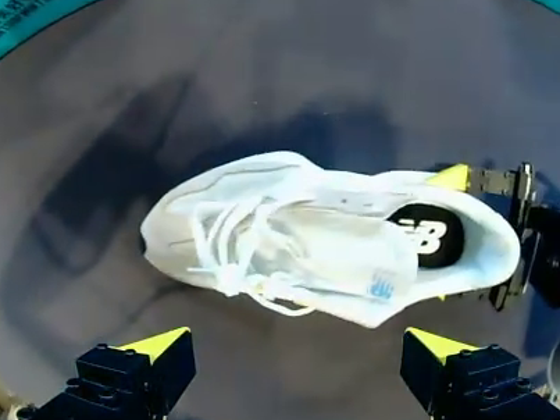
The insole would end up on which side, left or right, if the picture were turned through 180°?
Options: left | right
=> left
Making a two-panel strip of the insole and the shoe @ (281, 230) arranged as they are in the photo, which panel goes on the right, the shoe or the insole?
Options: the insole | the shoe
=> the insole
